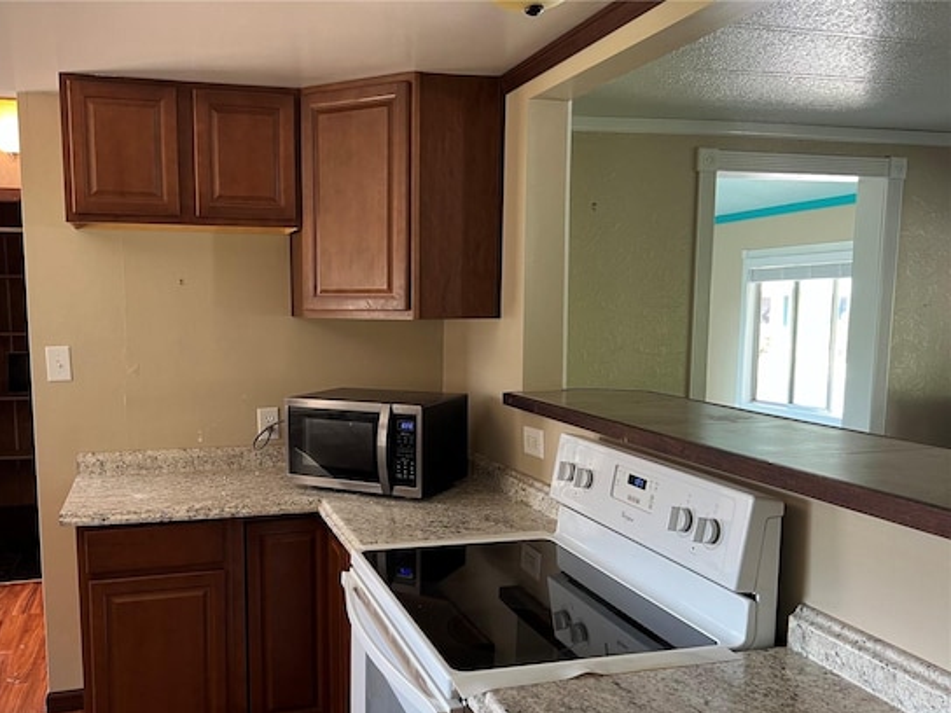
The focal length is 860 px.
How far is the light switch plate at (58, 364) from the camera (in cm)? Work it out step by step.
Edges: (58, 345), (58, 382)
Real size ~ 11.9 cm
Size in the image = 382 - 345 = 37 px
Distance = focal length * real size / size in the image = 860 * 11.9 / 37 = 276.6 cm
